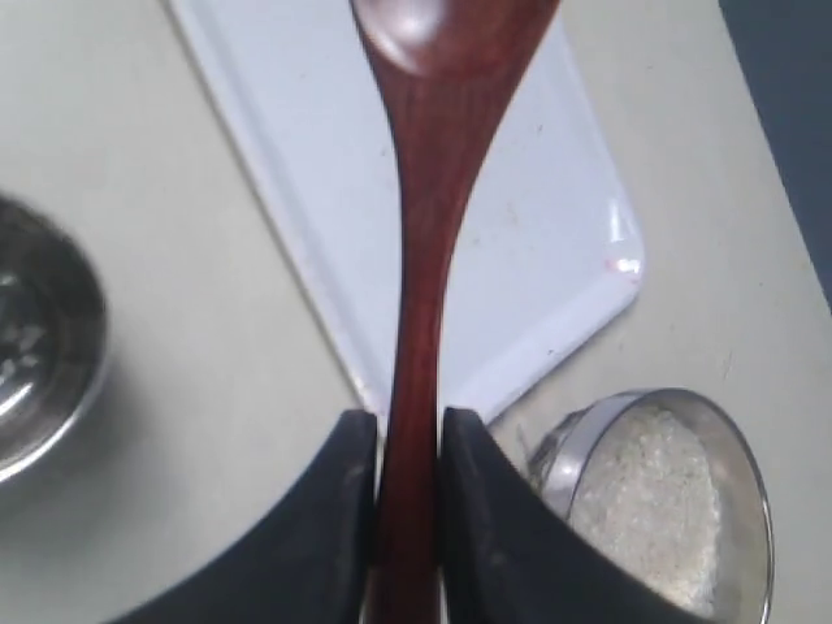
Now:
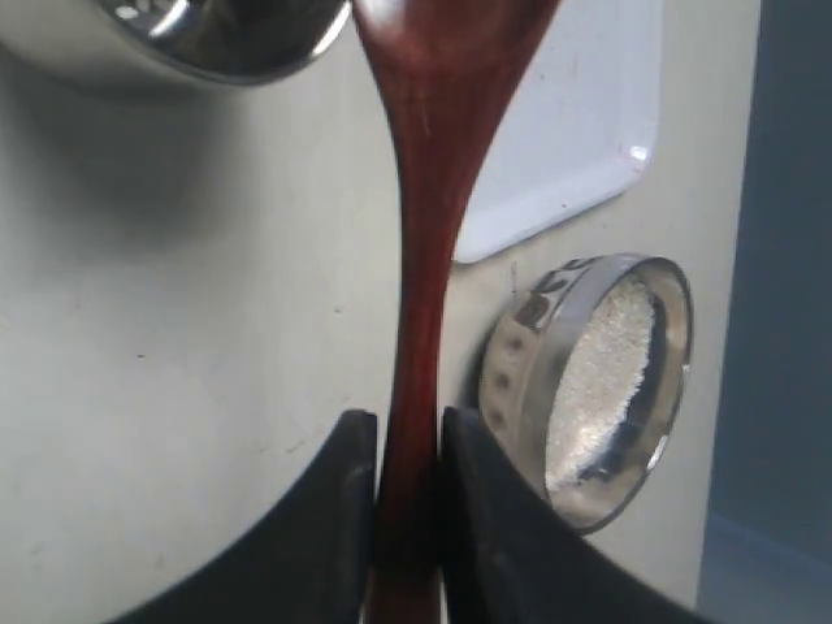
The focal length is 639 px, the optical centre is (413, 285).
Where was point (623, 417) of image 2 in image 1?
[713, 566]
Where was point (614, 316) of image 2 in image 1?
[649, 455]
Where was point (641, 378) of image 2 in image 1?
[717, 514]
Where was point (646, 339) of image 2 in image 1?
[705, 467]
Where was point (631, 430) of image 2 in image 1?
[726, 582]
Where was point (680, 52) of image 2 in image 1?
[645, 144]
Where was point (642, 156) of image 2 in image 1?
[635, 267]
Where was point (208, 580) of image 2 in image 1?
on the gripper
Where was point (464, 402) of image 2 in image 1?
hidden
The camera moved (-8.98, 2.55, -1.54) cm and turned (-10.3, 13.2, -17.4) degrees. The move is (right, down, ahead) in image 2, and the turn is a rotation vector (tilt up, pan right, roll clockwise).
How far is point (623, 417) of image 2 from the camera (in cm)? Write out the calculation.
In image 1: (713, 566)
Lens distortion: small
Corrected for the turn = (713, 566) rotated by (10.3, -13.2, 17.4) degrees = (470, 472)
Shift in x = 470 - 623 = -153 px
Pixels from centre = 470 - 413 = 57 px
Depth = (focal length · move right - pixels from centre · move ahead) / shift = (639 · (-8.98) - 57 · (-1.54)) / (-153) = (-5738.22 - (-87.78)) / (-153) = -5650.44 / (-153) = 36.9 cm
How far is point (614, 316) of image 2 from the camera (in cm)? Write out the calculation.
In image 1: (649, 455)
Lens distortion: small
Corrected for the turn = (649, 455) rotated by (10.3, -13.2, 17.4) degrees = (450, 368)
Shift in x = 450 - 614 = -164 px
Pixels from centre = 450 - 413 = 37 px
Depth = (focal length · move right - pixels from centre · move ahead) / shift = (639 · (-8.98) - 37 · (-1.54)) / (-164) = (-5738.22 - (-56.98)) / (-164) = -5681.24 / (-164) = 34.6 cm
